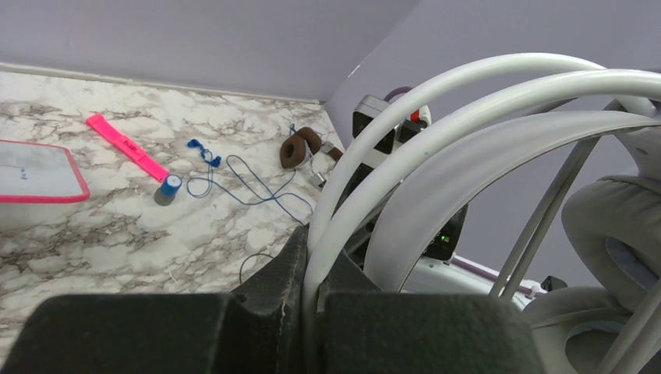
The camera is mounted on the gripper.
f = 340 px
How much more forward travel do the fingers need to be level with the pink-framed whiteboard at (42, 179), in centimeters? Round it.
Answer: 15 centimeters more.
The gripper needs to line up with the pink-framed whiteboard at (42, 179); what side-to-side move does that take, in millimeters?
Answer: 287 millimeters to the left, more or less.
